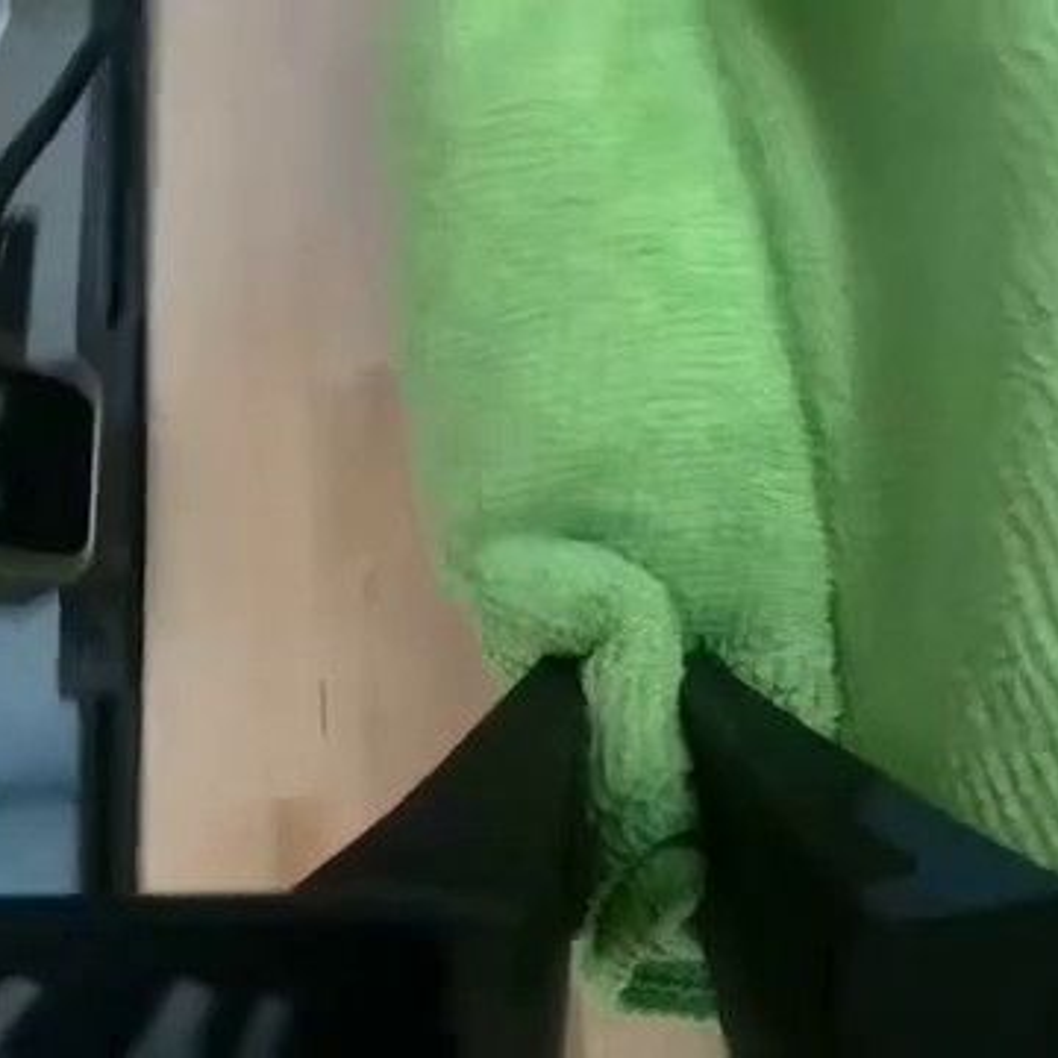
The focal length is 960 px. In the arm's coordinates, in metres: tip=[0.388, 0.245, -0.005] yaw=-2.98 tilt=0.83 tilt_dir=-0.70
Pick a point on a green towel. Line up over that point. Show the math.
Green towel: pixel (936, 298)
Going straight down, the gripper lands at: (674, 698)
Gap right in the image ≈ 0.033 m
Gap up in the image ≈ 0.042 m
Image right, in the arm's axes = (cos(yaw), sin(yaw)) = (cos(-2.98), sin(-2.98)) = (-0.987, -0.161)
Image up, in the arm's axes = (-sin(yaw), cos(yaw)) = (0.161, -0.987)
Move = gap right × image right + gap up × image up = 0.033 × (-0.987, -0.161) + 0.042 × (0.161, -0.987) = (-0.026, -0.047) m
New position = tip + move = (0.388, 0.245) + (-0.026, -0.047) = (0.362, 0.198) m
Length of the move = √((-0.026)² + (-0.047)²) = 0.054 m
Lined up already (within 0.02 m)? 0.054 ≥ 0.02, so no
